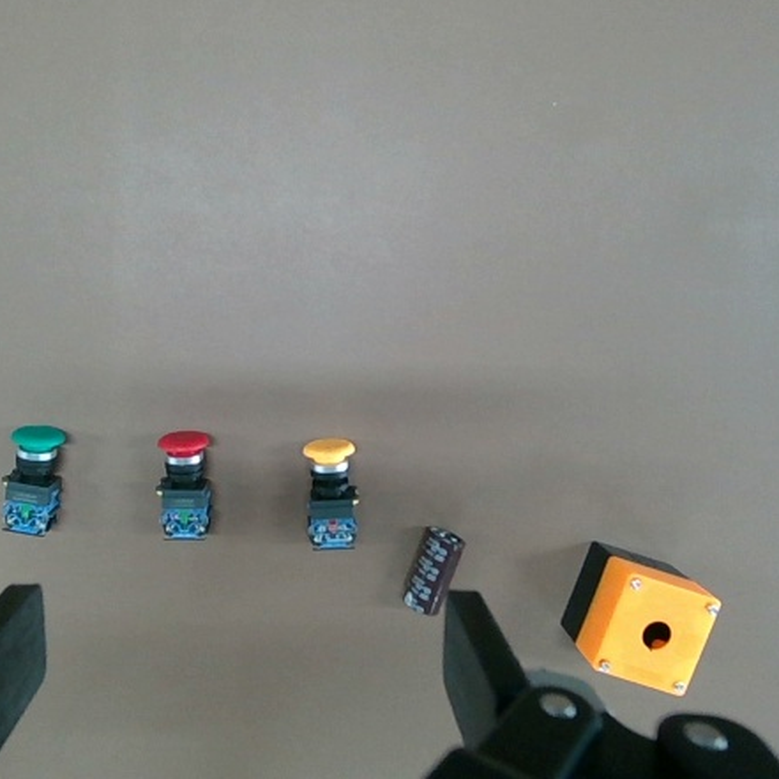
I can touch the orange box at 643,619 with my fingertips by moving 26.4 centimeters to the right, 16.5 centimeters down and 30.4 centimeters forward.
